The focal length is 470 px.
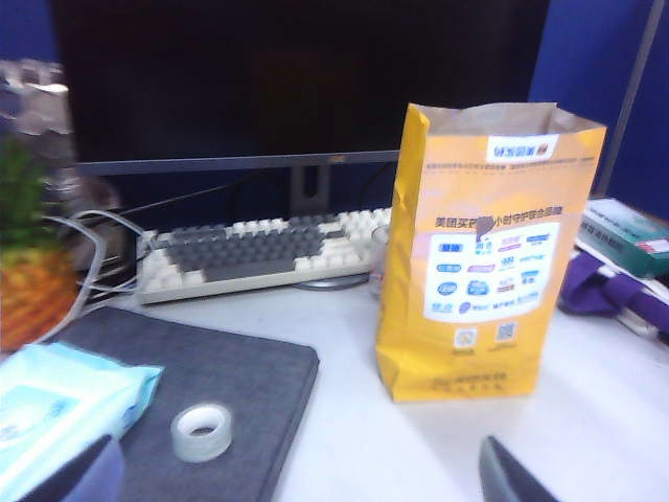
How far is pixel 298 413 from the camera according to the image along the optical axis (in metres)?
0.428

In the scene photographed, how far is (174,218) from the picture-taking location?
738mm

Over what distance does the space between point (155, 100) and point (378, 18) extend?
0.922ft

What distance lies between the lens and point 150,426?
39.6 cm

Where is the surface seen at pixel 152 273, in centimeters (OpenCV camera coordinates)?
(-24.7, 2.7, 61.4)

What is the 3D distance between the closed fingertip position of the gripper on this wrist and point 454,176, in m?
0.288

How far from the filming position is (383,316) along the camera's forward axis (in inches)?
18.37

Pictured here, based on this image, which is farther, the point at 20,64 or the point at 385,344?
the point at 20,64

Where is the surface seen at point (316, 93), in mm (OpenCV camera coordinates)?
(-34, -198, 593)

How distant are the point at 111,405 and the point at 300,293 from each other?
314 mm

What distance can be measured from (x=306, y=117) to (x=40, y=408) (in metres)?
0.420

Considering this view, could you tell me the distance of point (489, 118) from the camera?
43.0 cm

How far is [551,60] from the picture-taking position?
0.814m

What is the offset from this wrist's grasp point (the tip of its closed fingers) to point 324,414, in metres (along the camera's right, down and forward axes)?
(-0.009, 0.116, 0.356)

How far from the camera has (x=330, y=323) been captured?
589mm

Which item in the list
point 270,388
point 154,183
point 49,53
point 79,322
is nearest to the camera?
point 270,388

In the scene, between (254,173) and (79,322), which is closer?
(79,322)

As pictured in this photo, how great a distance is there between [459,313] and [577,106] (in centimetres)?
65.8

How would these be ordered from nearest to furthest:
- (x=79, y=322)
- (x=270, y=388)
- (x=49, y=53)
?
(x=270, y=388), (x=79, y=322), (x=49, y=53)

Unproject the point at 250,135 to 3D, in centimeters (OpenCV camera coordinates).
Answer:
(-11.5, -14.5, 58.8)

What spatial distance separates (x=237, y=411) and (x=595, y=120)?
0.847 meters

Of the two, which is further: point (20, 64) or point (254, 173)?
point (254, 173)

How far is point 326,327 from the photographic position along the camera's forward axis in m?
0.580

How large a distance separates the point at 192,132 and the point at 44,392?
321 millimetres

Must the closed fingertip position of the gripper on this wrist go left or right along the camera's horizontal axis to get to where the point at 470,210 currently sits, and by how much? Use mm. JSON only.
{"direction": "right", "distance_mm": 107}

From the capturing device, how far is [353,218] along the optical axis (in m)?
0.768

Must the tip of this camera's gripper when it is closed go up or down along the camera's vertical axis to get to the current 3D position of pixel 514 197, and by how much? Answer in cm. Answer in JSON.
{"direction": "up", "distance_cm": 8.0}
